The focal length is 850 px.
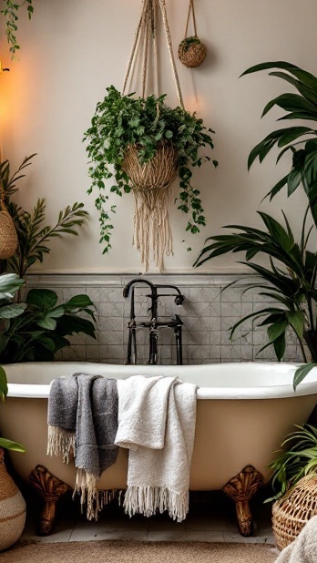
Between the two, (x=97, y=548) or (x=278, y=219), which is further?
(x=278, y=219)

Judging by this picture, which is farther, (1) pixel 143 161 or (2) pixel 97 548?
(1) pixel 143 161

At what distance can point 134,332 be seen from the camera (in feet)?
14.0

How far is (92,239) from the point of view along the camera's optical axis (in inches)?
174

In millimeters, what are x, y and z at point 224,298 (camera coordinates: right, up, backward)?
(339, -87, -4395)

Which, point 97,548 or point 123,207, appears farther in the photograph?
point 123,207

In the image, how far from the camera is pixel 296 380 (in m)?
3.35

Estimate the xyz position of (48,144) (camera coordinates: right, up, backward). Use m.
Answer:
(-0.57, 0.71, -4.40)

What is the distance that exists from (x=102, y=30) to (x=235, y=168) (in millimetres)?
982

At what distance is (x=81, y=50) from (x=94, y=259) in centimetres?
107

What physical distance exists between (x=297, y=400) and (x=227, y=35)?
6.44ft

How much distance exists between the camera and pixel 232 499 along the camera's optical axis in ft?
11.9

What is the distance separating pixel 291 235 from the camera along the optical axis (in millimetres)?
3995

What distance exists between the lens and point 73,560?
3242mm

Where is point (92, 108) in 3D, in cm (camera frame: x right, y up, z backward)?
(-34, 89, -439)

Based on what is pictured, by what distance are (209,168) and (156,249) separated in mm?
499

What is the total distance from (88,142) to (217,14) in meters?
0.93

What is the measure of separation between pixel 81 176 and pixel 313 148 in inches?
50.6

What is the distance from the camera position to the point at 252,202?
14.5ft

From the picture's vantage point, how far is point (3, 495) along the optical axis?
3349mm

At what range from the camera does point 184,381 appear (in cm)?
406
